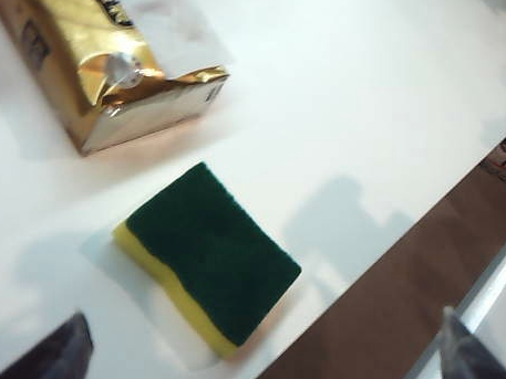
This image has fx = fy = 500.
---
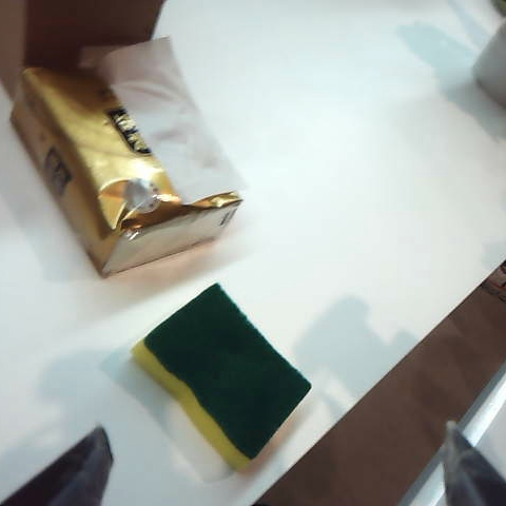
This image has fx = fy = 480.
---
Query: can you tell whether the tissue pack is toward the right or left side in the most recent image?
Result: Left.
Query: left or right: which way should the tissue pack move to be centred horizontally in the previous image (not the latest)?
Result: Right.
